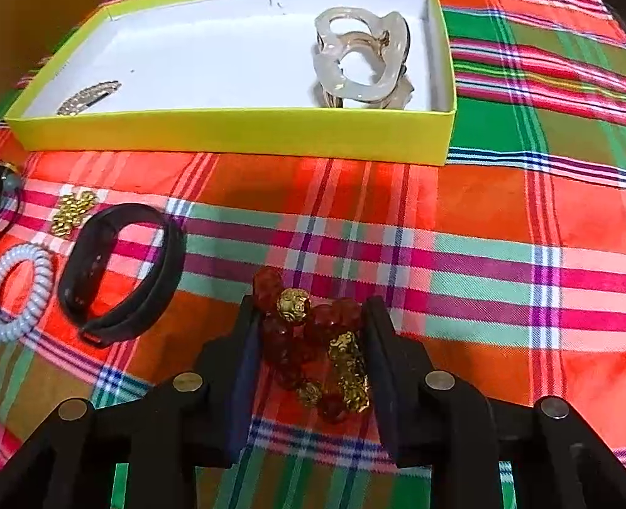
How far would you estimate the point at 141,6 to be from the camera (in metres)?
0.25

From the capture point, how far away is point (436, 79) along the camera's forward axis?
0.19 metres

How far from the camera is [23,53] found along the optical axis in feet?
2.25

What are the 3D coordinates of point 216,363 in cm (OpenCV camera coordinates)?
(-2.2, 2.5, 8.5)

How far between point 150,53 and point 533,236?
0.920 feet

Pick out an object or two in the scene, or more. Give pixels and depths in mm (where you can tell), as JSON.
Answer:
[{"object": "black band", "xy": [124, 270]}, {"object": "plaid cloth", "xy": [532, 261], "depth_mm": 141}, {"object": "gold hair clip", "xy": [89, 97], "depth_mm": 222}, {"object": "yellow-green box", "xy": [237, 133], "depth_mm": 171}]

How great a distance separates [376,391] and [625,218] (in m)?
0.15

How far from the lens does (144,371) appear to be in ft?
0.45

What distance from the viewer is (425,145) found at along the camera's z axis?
0.519 feet

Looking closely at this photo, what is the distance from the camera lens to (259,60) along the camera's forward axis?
221 mm

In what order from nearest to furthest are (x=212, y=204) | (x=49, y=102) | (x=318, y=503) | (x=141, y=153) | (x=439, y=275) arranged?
(x=318, y=503), (x=439, y=275), (x=212, y=204), (x=141, y=153), (x=49, y=102)

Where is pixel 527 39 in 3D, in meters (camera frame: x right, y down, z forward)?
(0.155, -0.148, 0.213)

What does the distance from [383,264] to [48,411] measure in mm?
158

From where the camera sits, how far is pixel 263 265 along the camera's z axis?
0.15 metres

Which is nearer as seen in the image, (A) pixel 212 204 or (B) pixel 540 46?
(A) pixel 212 204

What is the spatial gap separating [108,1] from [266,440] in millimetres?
482

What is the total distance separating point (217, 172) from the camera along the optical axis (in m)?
0.18

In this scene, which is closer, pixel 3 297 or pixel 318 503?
pixel 318 503
